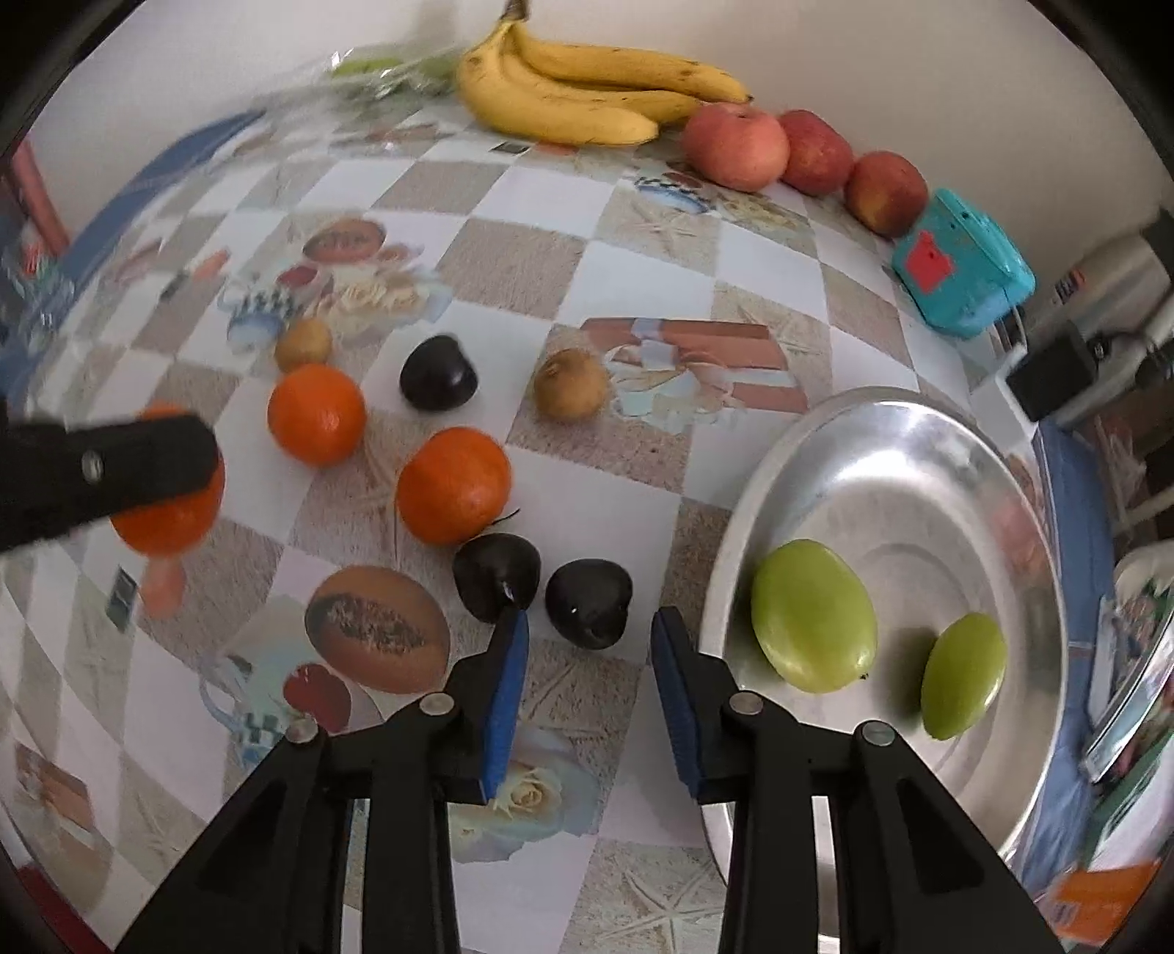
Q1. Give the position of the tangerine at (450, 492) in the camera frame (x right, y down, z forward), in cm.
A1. (-3.7, -0.4, 12.0)

